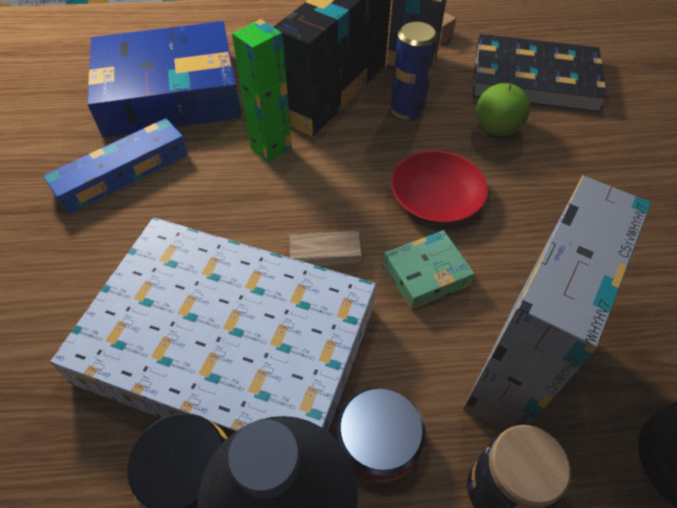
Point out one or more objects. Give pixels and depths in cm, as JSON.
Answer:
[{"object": "bowl", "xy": [438, 185], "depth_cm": 74.6}, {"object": "box", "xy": [162, 78], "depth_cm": 78.7}]

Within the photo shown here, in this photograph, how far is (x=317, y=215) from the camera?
0.72 meters

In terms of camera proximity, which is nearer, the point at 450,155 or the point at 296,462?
the point at 296,462

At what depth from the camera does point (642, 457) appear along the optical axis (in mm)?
531

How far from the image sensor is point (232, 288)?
58.5 centimetres

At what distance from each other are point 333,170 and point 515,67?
35.3 cm

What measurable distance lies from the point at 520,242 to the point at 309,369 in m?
0.33

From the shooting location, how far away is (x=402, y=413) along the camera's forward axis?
1.735 feet

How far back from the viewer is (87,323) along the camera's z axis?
22.02 inches

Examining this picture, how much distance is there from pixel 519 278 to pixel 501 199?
12.7 centimetres

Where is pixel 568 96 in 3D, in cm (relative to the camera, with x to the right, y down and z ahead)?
(35.1, -24.0, 83.4)

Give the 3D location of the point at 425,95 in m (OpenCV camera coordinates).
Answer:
(0.127, -0.232, 0.798)

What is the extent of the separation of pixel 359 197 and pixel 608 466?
16.58 inches

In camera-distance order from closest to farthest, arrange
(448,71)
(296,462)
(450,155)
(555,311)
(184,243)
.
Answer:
(296,462) < (555,311) < (184,243) < (450,155) < (448,71)

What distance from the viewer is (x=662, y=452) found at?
0.51m

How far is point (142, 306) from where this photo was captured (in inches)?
22.50

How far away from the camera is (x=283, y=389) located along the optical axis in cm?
52.0

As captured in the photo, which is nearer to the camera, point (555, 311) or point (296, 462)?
point (296, 462)
